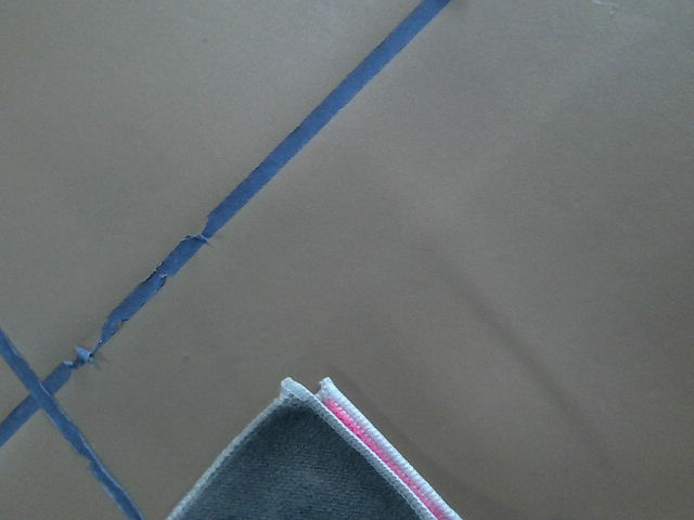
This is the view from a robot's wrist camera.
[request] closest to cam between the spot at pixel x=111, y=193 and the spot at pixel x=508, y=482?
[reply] the spot at pixel x=508, y=482
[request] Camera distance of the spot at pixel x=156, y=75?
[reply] 27 centimetres
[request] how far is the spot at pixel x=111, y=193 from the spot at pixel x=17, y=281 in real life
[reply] 8 centimetres
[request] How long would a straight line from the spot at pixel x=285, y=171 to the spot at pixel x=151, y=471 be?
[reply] 18 centimetres
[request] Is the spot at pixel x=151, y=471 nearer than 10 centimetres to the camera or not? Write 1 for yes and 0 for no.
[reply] 0
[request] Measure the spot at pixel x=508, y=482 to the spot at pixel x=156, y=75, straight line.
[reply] 28 centimetres
